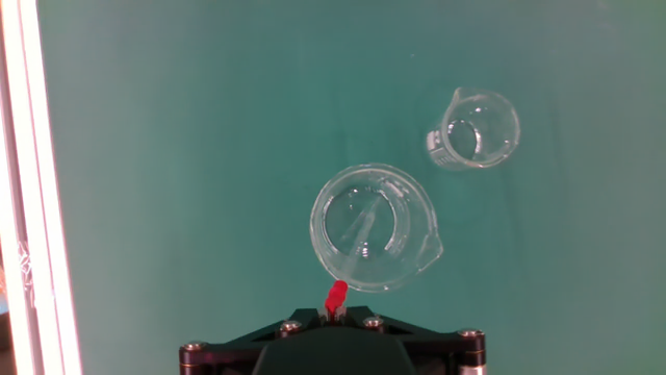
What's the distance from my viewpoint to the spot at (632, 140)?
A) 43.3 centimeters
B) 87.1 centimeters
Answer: A
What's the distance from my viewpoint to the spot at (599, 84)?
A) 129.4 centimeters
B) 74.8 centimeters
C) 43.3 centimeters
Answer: C
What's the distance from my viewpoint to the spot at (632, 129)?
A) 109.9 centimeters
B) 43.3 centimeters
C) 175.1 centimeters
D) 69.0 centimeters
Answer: B
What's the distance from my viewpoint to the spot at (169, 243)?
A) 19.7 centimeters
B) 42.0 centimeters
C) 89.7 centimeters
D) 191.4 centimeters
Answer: B
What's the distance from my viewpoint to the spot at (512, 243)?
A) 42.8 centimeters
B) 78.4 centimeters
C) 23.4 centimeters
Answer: A
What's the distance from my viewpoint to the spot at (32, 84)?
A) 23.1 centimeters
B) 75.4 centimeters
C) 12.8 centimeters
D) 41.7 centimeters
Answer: D
